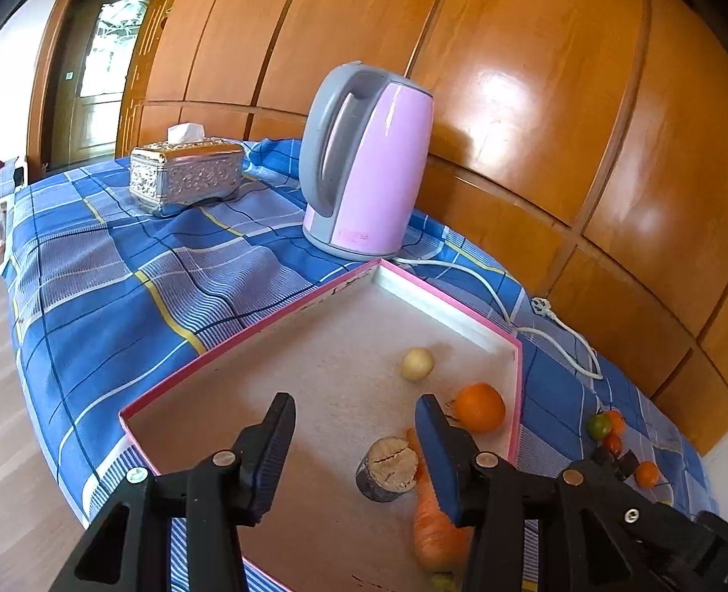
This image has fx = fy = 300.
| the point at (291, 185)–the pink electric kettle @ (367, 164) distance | 31.1cm |
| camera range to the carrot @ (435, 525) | 11.8cm |
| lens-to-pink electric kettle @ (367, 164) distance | 32.9cm |
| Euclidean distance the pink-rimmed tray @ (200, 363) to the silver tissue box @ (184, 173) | 34.3cm |
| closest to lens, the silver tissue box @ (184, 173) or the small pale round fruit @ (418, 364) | the small pale round fruit |
